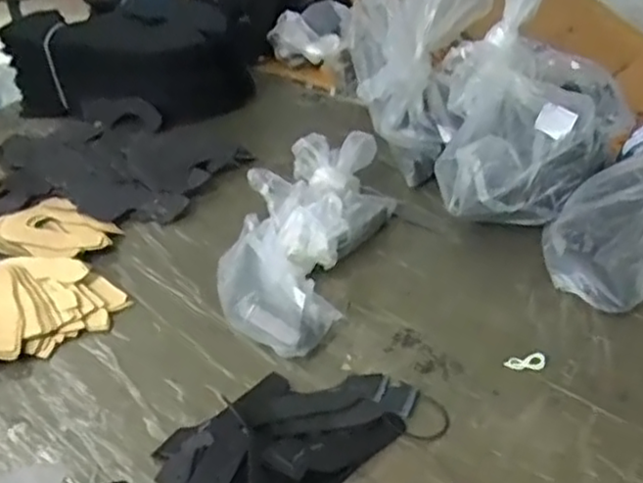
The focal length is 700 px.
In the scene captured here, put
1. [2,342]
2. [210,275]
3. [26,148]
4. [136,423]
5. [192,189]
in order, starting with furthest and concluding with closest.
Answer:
[26,148]
[192,189]
[210,275]
[2,342]
[136,423]

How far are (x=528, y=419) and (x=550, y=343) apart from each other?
88 millimetres

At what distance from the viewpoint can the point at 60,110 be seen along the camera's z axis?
107.9 centimetres

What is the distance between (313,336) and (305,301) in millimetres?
34

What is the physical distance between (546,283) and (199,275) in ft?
1.190

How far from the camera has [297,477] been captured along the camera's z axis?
0.489 meters

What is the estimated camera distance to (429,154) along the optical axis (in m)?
0.827

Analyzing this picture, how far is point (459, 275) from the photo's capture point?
27.60 inches

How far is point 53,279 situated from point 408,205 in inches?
15.27

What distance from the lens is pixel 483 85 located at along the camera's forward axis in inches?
26.95

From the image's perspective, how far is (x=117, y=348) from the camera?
0.669 m

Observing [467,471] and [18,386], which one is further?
[18,386]

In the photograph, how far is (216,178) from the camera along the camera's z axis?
879mm

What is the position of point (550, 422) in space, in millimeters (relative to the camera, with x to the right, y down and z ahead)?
(178, 141, 527)

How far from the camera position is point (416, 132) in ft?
2.687

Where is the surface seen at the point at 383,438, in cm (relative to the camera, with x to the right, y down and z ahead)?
(4.8, 15.3, 53.6)

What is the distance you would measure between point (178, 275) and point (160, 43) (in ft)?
1.542

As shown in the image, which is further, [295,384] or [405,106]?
[405,106]

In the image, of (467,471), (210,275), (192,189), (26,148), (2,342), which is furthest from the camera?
(26,148)

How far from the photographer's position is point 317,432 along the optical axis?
0.540 metres

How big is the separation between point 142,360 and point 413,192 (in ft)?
1.208

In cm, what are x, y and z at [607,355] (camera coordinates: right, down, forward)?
(24.3, 9.6, 57.4)

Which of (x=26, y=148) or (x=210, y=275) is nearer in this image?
(x=210, y=275)
